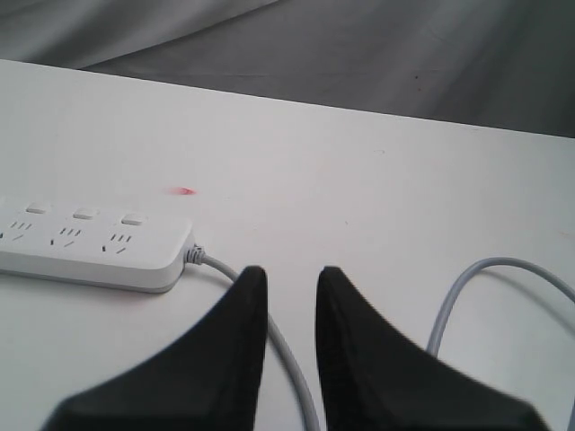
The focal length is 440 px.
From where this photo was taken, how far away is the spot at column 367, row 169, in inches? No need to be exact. 21 in, roughly.
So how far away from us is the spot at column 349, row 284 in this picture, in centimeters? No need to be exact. It's roughly 10 cm from the lens.
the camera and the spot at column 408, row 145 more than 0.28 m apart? yes
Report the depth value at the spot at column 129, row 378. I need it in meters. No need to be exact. Around 0.06 m.
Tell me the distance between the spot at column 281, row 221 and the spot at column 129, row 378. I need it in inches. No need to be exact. I get 15 in.
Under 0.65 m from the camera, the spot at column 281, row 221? yes
